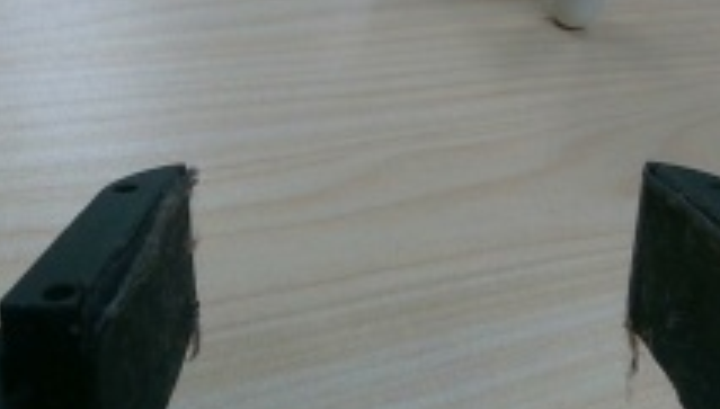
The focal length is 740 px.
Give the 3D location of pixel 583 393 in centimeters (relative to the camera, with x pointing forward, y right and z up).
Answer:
(15.4, 4.6, -3.9)

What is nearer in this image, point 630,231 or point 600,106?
point 630,231

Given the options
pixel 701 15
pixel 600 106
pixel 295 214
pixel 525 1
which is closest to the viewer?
pixel 295 214

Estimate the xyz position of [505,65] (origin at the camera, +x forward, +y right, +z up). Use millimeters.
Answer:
(250, 50, 48)

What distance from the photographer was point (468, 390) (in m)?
0.149

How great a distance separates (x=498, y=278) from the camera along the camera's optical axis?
0.173 metres

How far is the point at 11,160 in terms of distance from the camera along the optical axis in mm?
173

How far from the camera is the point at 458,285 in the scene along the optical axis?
0.556 feet

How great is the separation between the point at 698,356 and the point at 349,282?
88mm

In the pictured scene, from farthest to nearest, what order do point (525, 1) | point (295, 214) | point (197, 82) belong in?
point (525, 1)
point (197, 82)
point (295, 214)

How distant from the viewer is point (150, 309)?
83 millimetres

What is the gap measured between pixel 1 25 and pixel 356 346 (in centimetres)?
14.7

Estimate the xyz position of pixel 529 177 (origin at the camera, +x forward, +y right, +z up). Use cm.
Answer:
(20.4, 4.7, 0.8)

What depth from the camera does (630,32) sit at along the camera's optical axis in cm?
28.7

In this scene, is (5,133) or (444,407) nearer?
(444,407)

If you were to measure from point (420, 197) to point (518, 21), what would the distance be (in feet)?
0.391

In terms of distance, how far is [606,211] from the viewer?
0.199 m

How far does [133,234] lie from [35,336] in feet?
0.054

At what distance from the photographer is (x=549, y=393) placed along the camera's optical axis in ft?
0.499

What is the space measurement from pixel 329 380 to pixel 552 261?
67 mm

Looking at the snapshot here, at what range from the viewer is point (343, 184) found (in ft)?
0.619

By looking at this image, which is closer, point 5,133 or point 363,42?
point 5,133

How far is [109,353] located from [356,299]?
0.094m
